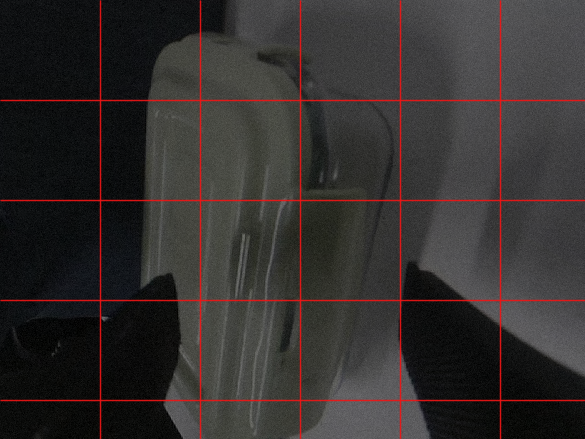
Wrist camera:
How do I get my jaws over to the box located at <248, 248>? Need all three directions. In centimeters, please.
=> Roughly 1.2 cm left, 0.7 cm up and 1.4 cm forward.
